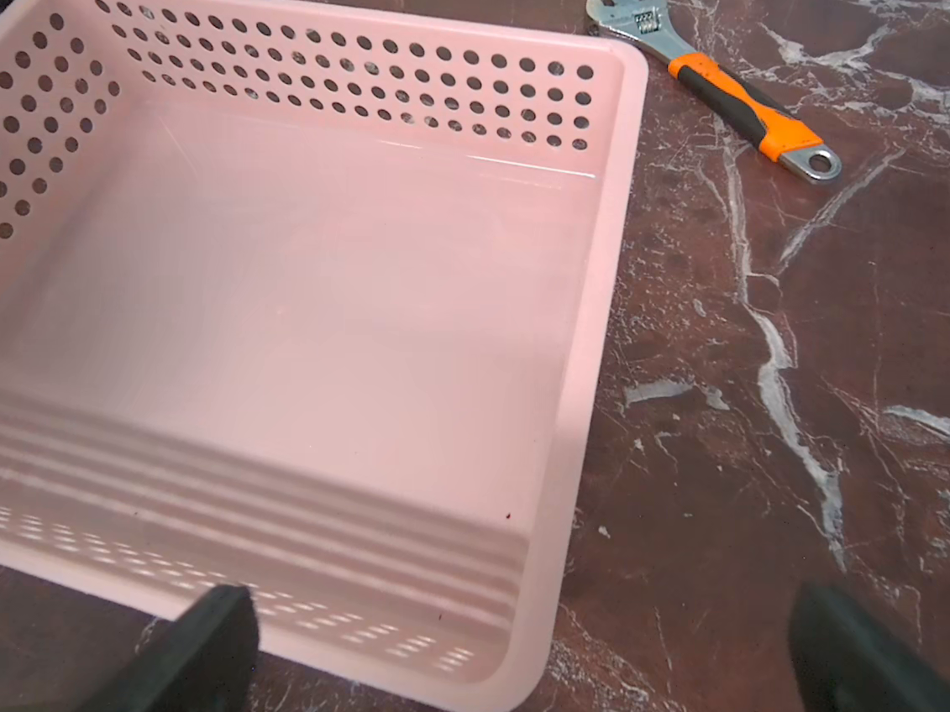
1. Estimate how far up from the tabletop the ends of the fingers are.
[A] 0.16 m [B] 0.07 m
A
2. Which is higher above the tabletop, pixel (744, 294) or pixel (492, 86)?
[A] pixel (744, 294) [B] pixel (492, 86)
B
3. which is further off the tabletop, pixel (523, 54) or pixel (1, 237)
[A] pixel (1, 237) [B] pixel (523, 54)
B
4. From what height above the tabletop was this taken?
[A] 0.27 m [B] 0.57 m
A
